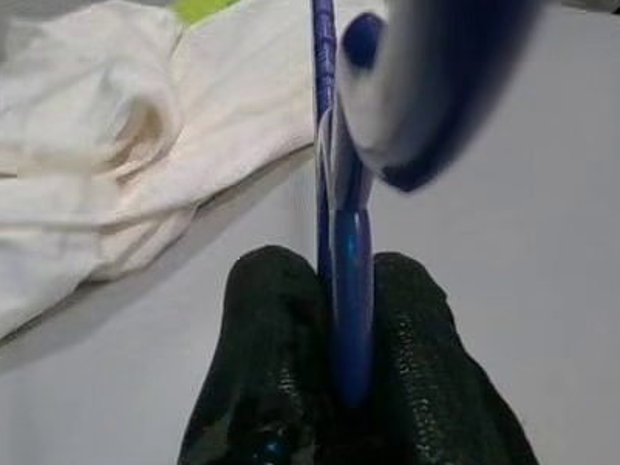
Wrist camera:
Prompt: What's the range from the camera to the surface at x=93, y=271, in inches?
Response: I'd estimate 11.6in.

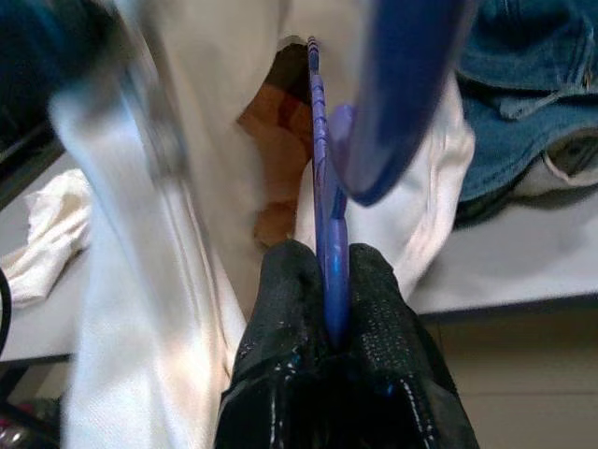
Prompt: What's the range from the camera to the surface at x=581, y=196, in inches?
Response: I'd estimate 11.5in.

